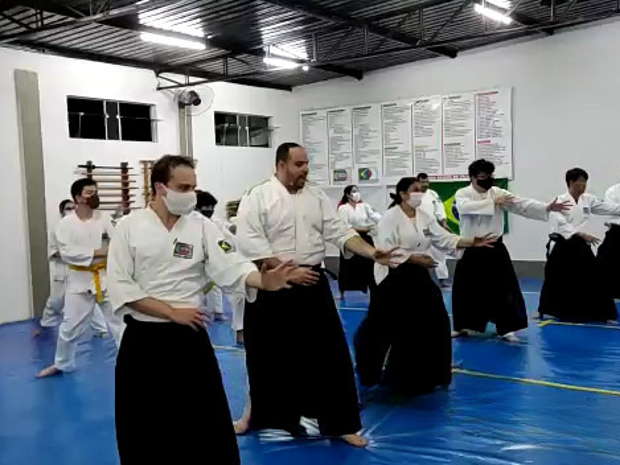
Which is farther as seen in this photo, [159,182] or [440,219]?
[440,219]

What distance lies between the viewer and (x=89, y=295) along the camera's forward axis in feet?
17.2

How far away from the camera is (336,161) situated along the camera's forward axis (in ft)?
38.4

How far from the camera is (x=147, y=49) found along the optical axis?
8951 millimetres

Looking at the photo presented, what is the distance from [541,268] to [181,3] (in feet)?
20.4

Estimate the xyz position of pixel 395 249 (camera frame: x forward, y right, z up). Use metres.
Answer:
(4.05, 0.52, -0.10)

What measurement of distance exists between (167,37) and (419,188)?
471 centimetres

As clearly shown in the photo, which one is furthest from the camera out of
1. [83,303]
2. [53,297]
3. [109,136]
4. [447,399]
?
[109,136]

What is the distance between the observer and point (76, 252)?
5.20 m

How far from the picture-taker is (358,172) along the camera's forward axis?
1141 centimetres

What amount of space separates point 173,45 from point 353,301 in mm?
4076

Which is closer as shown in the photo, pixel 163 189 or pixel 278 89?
pixel 163 189

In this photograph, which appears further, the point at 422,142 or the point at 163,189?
the point at 422,142

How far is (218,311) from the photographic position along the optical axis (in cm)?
758

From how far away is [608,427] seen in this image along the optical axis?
3.78 meters

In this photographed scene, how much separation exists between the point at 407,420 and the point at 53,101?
6.46 meters

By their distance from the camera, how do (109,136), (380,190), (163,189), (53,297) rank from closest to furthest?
(163,189) → (53,297) → (109,136) → (380,190)

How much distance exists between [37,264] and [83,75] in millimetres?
2608

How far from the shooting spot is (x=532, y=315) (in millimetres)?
7041

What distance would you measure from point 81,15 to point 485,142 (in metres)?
6.00

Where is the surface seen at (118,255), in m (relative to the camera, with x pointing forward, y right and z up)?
(2.78, -0.81, -0.10)

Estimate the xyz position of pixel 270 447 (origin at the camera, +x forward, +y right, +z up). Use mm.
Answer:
(3680, -221, -1193)

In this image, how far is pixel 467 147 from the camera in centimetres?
1020
